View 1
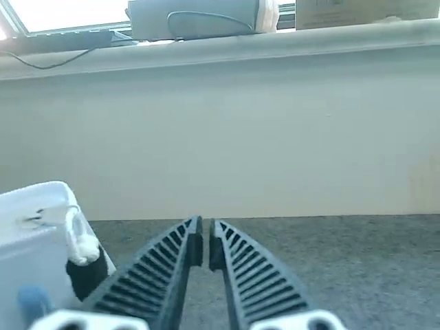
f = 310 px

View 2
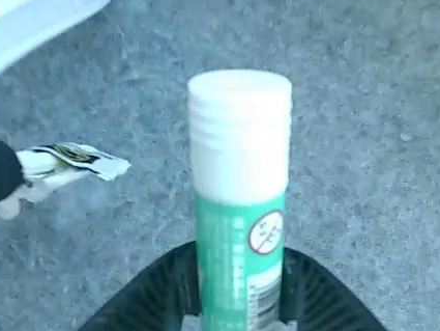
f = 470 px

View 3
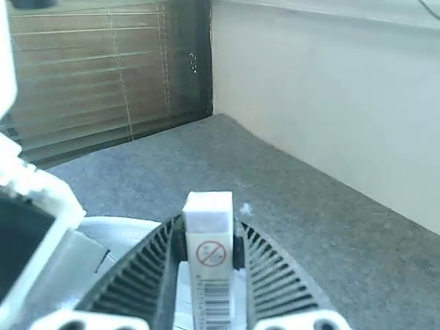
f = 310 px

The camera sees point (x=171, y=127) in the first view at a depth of 18.2 inches.
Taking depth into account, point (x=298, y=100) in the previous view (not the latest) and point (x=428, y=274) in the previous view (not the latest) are 4.9 inches apart.
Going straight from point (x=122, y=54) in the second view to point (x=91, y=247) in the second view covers 4.2 inches.
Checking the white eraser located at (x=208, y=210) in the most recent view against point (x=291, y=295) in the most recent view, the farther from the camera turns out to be the white eraser located at (x=208, y=210) in the most recent view.
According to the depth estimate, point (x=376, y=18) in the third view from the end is 16.5 inches from the camera.
